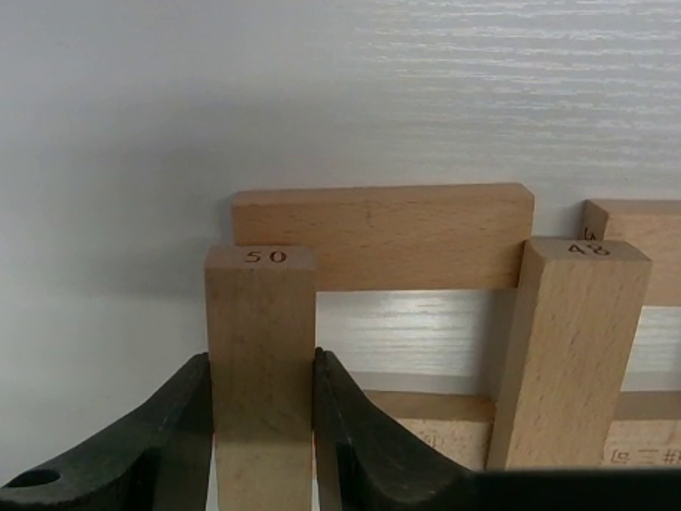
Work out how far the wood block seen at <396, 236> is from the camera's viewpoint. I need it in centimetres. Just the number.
14.8
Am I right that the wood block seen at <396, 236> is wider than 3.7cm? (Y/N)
N
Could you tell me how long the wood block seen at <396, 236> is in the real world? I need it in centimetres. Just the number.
7.4
